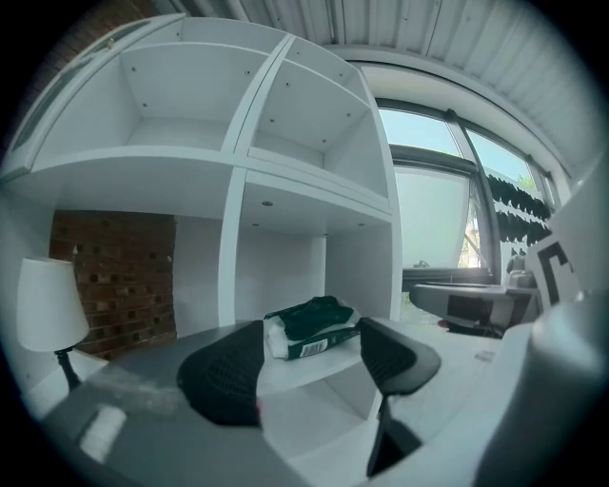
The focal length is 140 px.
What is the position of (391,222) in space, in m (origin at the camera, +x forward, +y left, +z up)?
(0.247, -0.159, 0.044)

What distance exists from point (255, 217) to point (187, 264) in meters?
0.38

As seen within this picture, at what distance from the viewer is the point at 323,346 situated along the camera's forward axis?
0.19 meters

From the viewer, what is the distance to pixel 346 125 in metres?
0.35

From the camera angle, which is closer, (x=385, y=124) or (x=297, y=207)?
(x=297, y=207)

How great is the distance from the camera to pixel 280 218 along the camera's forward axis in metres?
0.25

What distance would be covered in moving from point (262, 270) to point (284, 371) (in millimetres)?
239

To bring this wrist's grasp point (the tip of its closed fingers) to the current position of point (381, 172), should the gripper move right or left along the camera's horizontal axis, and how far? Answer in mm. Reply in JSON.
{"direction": "right", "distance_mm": 149}

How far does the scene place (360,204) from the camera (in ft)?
0.68

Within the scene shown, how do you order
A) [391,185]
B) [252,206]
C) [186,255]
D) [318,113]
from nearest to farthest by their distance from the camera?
[252,206], [391,185], [318,113], [186,255]

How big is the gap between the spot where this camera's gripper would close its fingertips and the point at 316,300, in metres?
0.19

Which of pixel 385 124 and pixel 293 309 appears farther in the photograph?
pixel 385 124

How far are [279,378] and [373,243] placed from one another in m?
0.28

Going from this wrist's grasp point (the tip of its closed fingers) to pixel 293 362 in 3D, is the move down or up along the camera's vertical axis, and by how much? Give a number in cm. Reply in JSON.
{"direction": "down", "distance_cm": 12.1}

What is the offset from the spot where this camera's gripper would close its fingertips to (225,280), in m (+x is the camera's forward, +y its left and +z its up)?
(0.008, 0.083, 0.022)

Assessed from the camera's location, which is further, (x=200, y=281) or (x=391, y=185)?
(x=200, y=281)

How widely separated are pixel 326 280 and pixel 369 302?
16.2cm

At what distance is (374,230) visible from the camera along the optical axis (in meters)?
0.28

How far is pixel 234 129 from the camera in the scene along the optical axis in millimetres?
129

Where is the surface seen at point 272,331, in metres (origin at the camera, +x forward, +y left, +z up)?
(0.197, 0.053, -0.131)

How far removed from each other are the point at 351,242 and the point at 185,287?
555 millimetres

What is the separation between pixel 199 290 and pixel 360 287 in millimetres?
512

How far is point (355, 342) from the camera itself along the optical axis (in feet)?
0.77

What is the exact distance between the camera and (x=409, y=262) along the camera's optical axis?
0.92m

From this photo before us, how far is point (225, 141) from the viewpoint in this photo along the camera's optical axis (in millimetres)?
125

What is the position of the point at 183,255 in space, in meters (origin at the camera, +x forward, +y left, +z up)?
(0.403, 0.426, -0.034)

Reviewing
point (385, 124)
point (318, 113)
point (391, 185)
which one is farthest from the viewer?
point (385, 124)
